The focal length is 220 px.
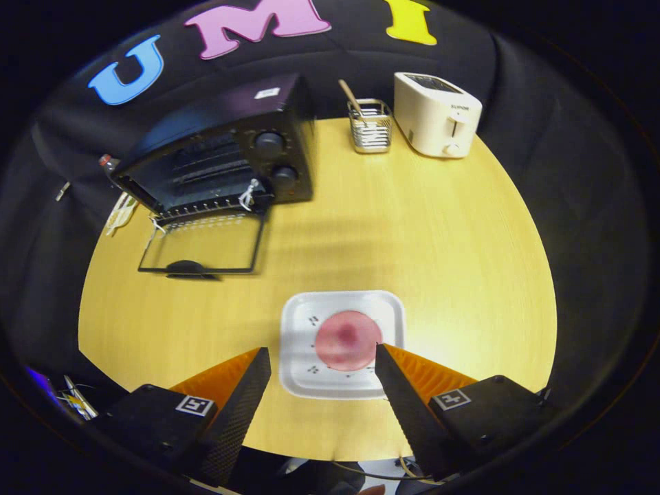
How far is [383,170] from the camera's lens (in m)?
0.388

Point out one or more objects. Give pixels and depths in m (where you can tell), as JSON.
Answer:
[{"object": "table", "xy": [447, 234], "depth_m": 0.303}, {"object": "oven", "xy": [220, 155]}, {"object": "wire holder", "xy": [370, 127]}, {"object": "white plate", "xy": [295, 324], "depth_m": 0.269}, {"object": "pink food", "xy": [346, 339], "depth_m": 0.245}, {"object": "white toaster", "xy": [436, 114], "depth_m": 0.271}]

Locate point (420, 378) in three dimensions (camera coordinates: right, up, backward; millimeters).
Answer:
(47, -77, -87)

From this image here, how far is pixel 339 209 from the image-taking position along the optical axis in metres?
0.353

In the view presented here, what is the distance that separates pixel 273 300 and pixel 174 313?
0.198 meters

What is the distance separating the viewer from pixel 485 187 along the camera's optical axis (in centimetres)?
34.0

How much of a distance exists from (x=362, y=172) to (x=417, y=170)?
0.354 ft

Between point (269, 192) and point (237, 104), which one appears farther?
point (269, 192)

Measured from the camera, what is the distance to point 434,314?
0.249 meters

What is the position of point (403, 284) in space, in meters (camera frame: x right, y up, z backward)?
(0.097, -0.056, -0.276)

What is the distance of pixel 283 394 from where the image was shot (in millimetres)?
219

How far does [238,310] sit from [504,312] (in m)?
0.386

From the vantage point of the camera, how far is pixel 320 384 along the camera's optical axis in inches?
8.77

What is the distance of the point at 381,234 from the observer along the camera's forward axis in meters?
0.318

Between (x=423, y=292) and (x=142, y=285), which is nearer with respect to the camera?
(x=423, y=292)

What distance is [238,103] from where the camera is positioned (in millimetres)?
224

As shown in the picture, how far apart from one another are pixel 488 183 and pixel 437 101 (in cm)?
21.4

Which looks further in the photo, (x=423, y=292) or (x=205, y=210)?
(x=205, y=210)
